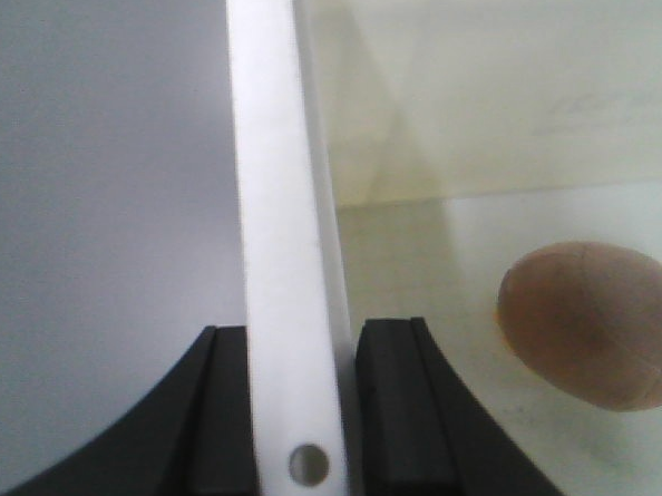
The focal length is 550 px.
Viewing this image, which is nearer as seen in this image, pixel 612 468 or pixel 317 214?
pixel 317 214

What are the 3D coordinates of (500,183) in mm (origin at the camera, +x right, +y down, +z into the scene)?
(103, -39, 337)

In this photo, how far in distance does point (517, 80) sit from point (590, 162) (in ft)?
0.349

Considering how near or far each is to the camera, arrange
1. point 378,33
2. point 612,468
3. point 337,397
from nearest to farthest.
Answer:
point 337,397 < point 378,33 < point 612,468

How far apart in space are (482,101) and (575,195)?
0.129 metres

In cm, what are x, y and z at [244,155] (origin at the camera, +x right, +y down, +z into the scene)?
(-1.6, -1.7, 10.2)

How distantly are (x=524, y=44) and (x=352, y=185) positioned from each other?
0.126m

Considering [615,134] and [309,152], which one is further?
[615,134]

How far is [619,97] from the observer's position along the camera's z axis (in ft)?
0.867

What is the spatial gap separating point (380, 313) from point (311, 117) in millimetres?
219

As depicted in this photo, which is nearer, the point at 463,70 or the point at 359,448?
the point at 359,448

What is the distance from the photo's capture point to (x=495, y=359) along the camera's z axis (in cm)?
30.9

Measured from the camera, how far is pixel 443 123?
27.0cm

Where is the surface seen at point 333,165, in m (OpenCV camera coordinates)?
(0.002, -0.045, 0.297)

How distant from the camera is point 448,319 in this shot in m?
0.316

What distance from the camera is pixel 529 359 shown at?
0.288m

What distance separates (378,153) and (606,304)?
12.9 centimetres

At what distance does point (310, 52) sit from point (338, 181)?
0.644 feet

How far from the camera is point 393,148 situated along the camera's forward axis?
286 millimetres

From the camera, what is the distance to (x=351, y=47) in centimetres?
21.3

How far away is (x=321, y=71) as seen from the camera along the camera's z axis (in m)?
0.224

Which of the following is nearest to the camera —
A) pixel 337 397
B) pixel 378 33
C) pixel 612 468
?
pixel 337 397

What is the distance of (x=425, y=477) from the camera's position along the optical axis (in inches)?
2.84
